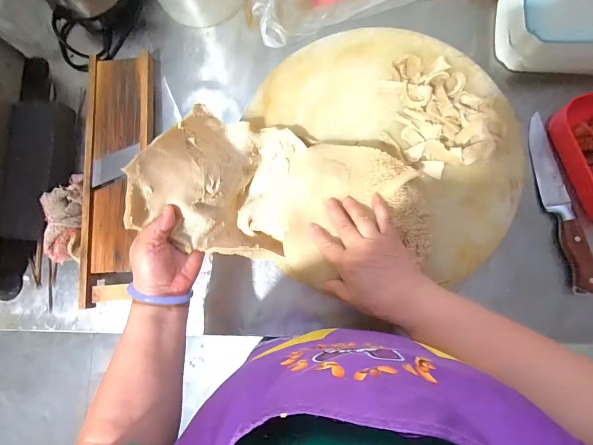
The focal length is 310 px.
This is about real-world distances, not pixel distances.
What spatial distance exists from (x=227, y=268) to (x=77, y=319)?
26.1cm

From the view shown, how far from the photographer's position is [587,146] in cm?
43.9

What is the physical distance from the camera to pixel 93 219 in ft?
1.58

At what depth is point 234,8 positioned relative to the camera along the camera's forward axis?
1.755 feet

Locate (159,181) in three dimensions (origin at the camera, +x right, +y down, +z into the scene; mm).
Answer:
(-150, -45, 341)

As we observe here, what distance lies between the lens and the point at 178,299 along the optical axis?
14.49 inches

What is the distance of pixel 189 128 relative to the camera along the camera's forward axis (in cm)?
40.3

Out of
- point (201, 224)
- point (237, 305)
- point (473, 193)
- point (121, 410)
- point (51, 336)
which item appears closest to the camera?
point (121, 410)

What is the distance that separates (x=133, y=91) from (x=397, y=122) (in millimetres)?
425

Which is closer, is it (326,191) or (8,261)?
(326,191)

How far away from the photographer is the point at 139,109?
0.50 meters

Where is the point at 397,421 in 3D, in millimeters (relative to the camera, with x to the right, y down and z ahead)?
(45, 88, 139)

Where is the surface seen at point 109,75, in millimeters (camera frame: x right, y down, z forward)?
(-309, -244, 518)

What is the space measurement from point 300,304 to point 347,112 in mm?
304

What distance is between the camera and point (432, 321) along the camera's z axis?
30.4 centimetres

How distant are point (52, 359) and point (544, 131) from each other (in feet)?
6.33

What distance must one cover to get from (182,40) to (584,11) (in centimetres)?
62.2

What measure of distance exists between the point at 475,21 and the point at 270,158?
0.44 metres

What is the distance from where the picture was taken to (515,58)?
0.47 m

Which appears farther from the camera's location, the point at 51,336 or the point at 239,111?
the point at 51,336

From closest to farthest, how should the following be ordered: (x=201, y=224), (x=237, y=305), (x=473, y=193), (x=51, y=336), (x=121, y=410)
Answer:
(x=121, y=410) → (x=201, y=224) → (x=473, y=193) → (x=237, y=305) → (x=51, y=336)

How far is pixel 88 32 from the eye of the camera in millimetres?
592
